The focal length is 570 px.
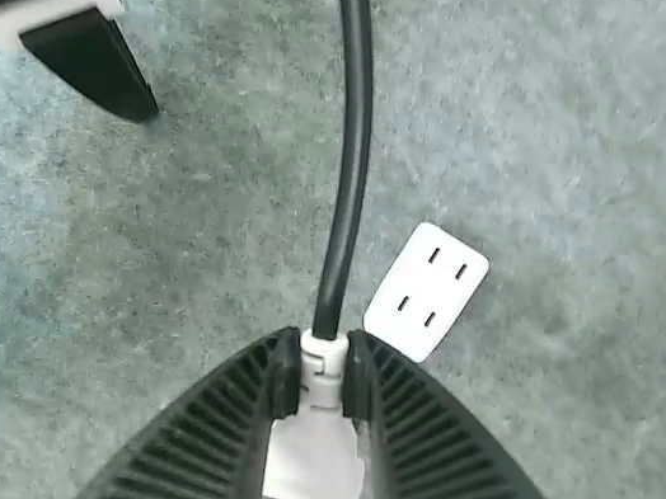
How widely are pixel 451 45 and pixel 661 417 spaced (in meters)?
0.179

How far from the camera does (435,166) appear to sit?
236 mm

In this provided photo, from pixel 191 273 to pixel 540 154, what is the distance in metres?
0.153

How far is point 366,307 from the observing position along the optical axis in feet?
0.774

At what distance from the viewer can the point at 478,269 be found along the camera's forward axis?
21.4 cm

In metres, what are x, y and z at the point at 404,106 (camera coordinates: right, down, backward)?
(0.030, -0.059, -0.237)

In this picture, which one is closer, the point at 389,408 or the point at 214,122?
the point at 389,408

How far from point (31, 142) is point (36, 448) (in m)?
0.123

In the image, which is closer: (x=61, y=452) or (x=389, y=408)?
(x=389, y=408)

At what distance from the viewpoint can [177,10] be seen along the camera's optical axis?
23.8cm

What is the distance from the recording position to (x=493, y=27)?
0.778 feet

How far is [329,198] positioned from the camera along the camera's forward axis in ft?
0.776

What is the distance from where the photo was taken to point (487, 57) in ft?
0.777

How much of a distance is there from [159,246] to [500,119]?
15.0cm

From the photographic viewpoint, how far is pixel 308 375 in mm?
129

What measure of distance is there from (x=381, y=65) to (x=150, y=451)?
0.617 ft

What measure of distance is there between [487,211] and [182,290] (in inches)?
5.10

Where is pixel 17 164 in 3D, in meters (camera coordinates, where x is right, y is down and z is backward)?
(-0.126, -0.034, -0.238)

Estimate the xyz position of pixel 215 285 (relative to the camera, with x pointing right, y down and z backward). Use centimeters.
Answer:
(-4.8, 1.5, -23.6)

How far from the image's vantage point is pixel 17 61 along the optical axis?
0.782 ft

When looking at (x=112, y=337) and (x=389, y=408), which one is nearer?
(x=389, y=408)
